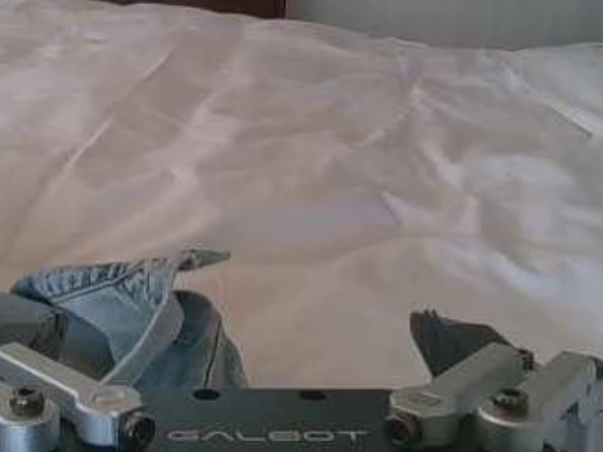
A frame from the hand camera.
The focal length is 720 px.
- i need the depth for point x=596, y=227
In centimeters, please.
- 66.8 centimeters
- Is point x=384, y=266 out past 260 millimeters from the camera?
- yes
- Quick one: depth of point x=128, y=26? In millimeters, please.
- 1259 millimeters
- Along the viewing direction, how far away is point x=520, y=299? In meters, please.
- 0.571 meters
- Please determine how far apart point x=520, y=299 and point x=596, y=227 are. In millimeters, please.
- 144 millimeters
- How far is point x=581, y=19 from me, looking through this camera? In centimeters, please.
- 342.6 centimeters
